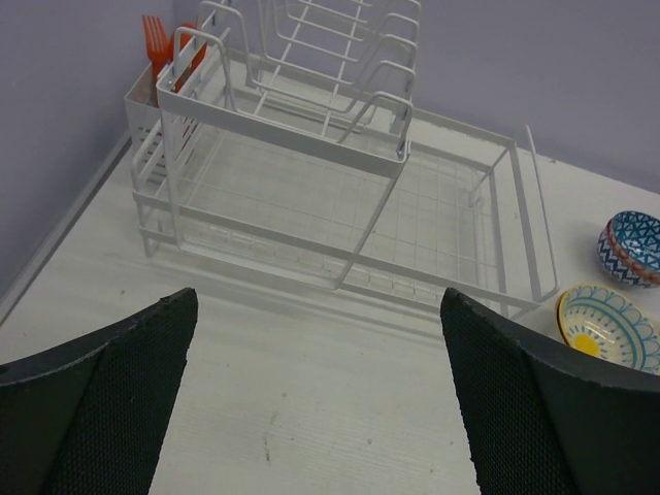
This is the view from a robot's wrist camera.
Q1. Relative to the camera, is the spot at 469,384 farther off than the spot at 334,333? Answer yes or no.
A1. No

Q2. Relative to the camera, is the spot at 368,442 farther off than the spot at 542,356? Answer yes or no.
A2. Yes

Q3. Relative to the camera, is the spot at 85,80 farther off than the spot at 453,320? Answer yes or no.
A3. Yes

Q4. i need the depth for the spot at 372,249
Report lengths in cm. Digits only.
A4. 51.0

Q5. How far apart are the spot at 542,356 and the spot at 469,384 in real space, point to point, in cm? Digits only.
A5. 3.5

Q6. Q: distance between the spot at 368,442 and the spot at 453,320, in cm? Digits only.
A6. 29.8

